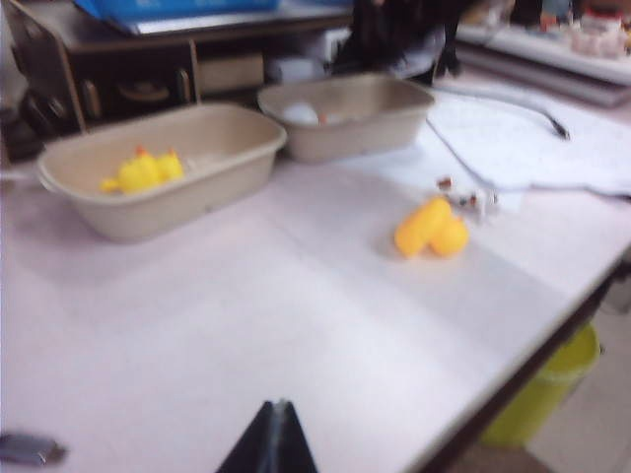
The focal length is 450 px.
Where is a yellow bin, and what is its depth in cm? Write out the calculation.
Location: (518, 423)
Edge pixels: (497, 446), (597, 335)
Apparent span = √((597 - 497)² + (446 - 335)²) = 149 px
Physical span ≈ 31.2 cm
Distance = focal length · physical span / apparent span = 450 · 31.2 / 149 = 94.2 cm
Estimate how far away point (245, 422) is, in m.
0.220
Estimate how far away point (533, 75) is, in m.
0.687
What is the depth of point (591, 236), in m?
0.367
